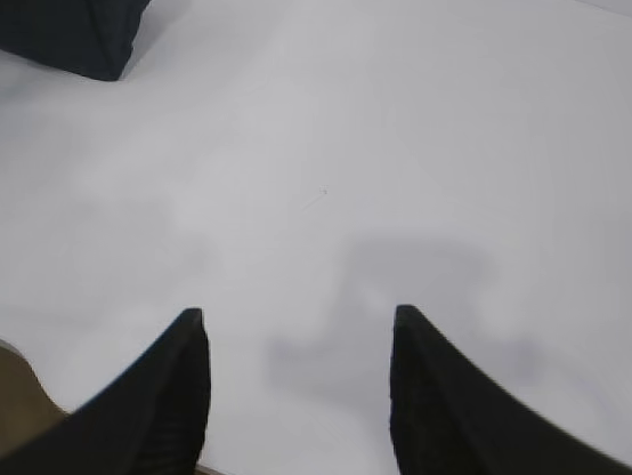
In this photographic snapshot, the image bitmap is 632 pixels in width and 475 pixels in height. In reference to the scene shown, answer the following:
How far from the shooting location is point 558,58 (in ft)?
1.866

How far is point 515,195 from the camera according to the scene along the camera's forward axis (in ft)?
1.515

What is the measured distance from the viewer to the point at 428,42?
0.555m

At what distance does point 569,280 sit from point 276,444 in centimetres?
24.8

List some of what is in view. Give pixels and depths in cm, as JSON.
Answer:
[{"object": "bag", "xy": [50, 14], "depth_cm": 41.0}]

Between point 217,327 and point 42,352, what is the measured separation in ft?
0.344

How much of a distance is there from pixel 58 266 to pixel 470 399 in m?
0.347

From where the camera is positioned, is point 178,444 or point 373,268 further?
point 373,268

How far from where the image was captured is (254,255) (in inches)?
15.64

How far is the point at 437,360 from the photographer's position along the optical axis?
94 millimetres

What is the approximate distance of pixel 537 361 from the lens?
0.385 meters

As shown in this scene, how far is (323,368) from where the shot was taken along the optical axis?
1.180 ft

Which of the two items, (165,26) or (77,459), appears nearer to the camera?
(77,459)

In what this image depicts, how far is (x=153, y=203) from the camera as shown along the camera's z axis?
0.408m

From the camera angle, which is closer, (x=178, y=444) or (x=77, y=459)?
(x=77, y=459)

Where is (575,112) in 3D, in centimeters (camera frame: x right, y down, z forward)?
(24.1, -11.6, 52.8)

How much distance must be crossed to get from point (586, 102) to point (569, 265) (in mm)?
194

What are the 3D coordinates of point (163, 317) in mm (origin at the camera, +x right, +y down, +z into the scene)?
(-99, 52, 362)
